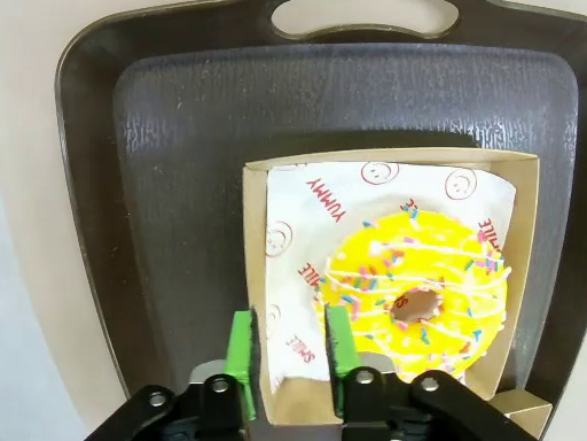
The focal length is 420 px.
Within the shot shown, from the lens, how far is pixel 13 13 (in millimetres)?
173

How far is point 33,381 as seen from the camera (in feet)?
0.847

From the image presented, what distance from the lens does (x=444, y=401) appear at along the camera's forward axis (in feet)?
0.293

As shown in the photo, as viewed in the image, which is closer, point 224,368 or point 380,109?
point 224,368

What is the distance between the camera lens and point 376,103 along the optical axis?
19.0 centimetres

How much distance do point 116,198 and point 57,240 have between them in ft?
0.181

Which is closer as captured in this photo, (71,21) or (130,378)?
(71,21)

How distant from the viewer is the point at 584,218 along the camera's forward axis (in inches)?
7.85

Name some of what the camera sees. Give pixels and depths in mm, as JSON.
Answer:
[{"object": "yellow donut", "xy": [419, 294], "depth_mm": 188}]

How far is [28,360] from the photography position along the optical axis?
251 millimetres

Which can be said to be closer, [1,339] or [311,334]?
[311,334]

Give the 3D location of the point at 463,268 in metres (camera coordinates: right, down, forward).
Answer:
(0.079, 0.022, 0.180)

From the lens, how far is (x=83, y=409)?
0.868ft

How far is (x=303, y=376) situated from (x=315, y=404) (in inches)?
0.73

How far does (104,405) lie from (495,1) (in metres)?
0.344

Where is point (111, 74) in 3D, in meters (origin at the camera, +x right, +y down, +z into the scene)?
(-0.089, -0.071, 0.181)

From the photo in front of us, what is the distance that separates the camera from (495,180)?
187mm

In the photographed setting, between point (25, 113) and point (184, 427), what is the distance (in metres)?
0.193
